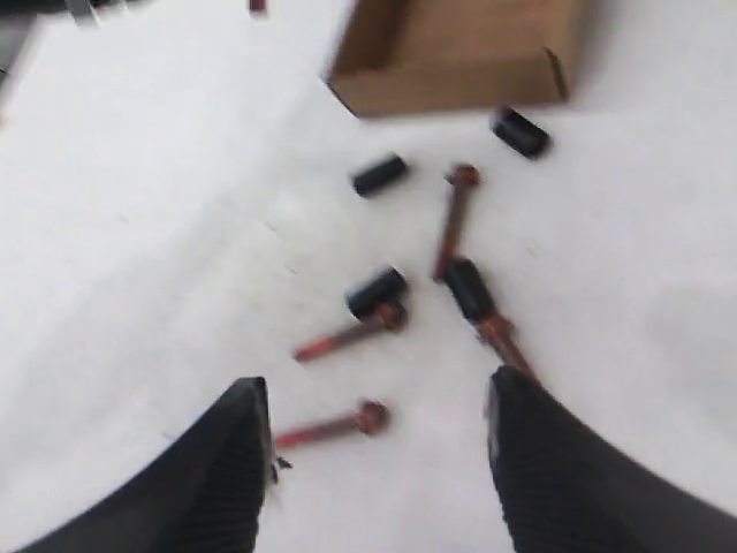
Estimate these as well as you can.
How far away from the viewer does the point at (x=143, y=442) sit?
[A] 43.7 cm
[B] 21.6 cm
[A]
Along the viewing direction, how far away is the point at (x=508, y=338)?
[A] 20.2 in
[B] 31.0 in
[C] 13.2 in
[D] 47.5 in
[C]
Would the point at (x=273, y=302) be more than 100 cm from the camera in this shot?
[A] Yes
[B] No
[B]
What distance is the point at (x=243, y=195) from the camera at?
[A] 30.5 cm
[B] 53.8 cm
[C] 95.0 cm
[B]
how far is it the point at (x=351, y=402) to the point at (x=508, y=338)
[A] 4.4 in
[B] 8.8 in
[A]
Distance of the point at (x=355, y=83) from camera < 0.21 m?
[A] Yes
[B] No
[B]
